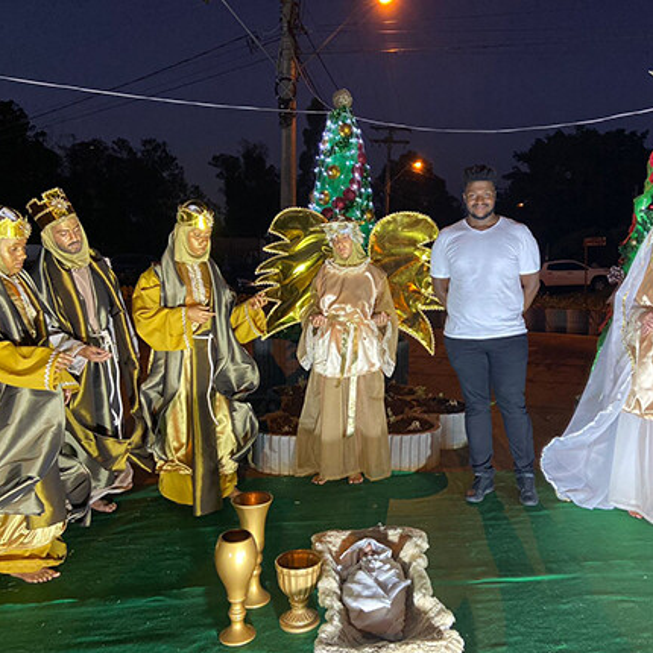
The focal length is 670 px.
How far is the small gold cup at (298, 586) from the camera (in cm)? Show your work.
Edges: (298, 549), (298, 634)
Physical size ≈ 35.4 cm
Size in the image = 634 - 549 = 85 px
Depth = focal length * physical size / size in the image = 670 * 35.4 / 85 = 279.0 cm
